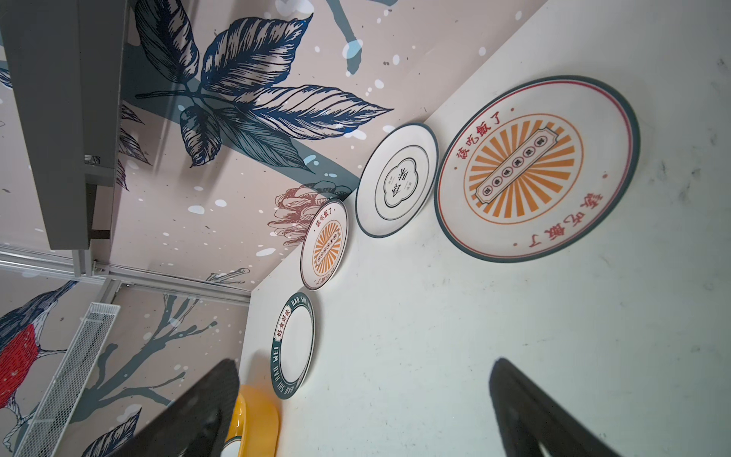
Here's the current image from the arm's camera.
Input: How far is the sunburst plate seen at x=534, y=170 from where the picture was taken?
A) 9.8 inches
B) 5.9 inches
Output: A) 9.8 inches
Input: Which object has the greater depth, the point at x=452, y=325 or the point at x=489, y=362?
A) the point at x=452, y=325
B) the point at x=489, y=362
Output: A) the point at x=452, y=325
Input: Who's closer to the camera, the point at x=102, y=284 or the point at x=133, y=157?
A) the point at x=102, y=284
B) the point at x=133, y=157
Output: B) the point at x=133, y=157
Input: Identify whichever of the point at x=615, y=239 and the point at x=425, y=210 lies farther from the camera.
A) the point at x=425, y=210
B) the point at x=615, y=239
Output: A) the point at x=425, y=210
